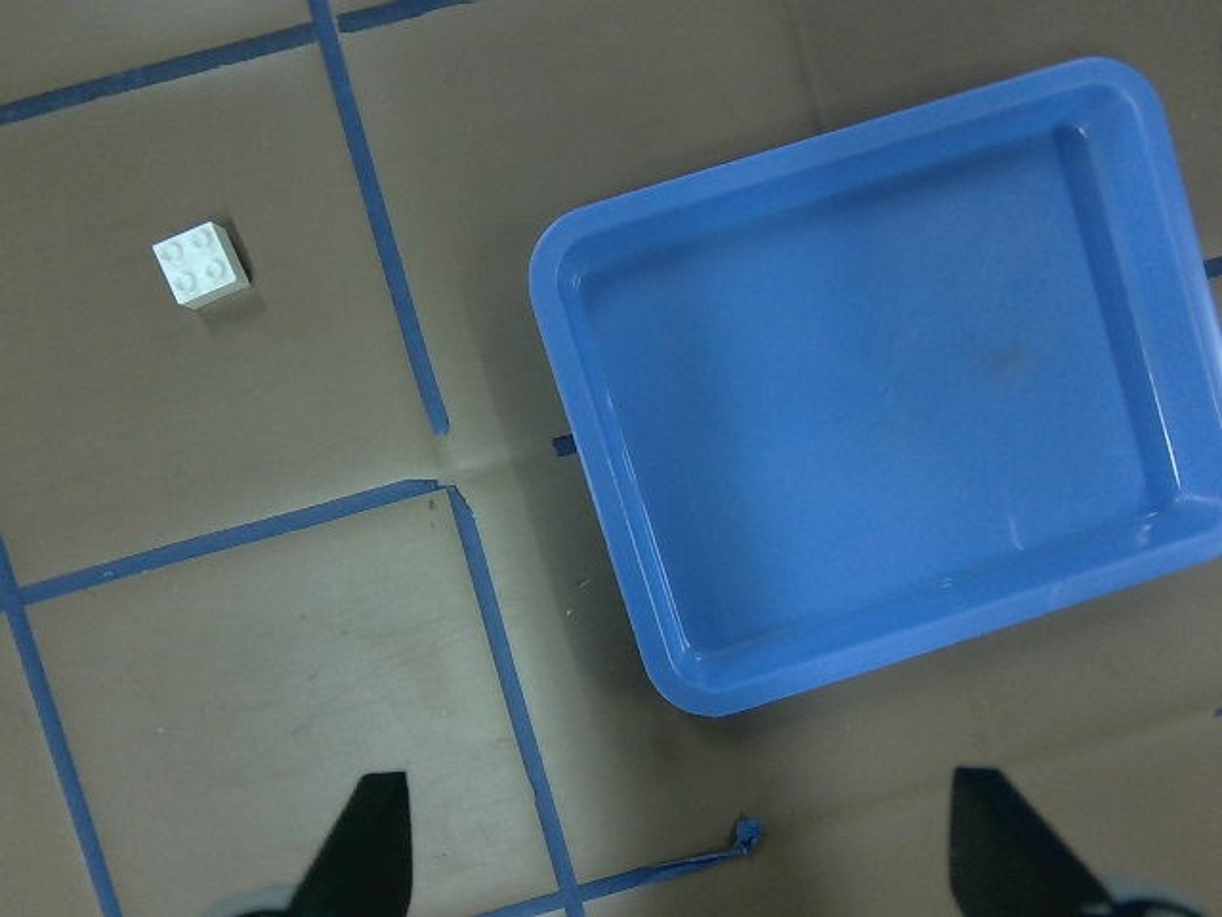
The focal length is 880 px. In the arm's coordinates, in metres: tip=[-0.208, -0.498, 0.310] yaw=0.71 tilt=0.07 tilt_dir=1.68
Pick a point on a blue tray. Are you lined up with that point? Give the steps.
Blue tray: at (888, 373)
Where the gripper would land: (620, 547)
Offset right in the image ≈ 0.147 m
Offset up in the image ≈ 0.088 m
Image right, in the arm's axes = (cos(yaw), sin(yaw)) = (cos(0.71), sin(0.71)) = (0.758, 0.652)
Image up, in the arm's axes = (-sin(yaw), cos(yaw)) = (-0.652, 0.758)
Move = offset right * image right + offset up * image up = 0.147 * (0.758, 0.652) + 0.088 * (-0.652, 0.758) = (0.054, 0.163) m
New position = tip + move = (-0.208, -0.498) + (0.054, 0.163) = (-0.154, -0.335) m
Length of the move = sqrt(0.054^2 + 0.163^2) = 0.172 m
Lined up (within 0.02 m)? 0.172 >= 0.02, so no
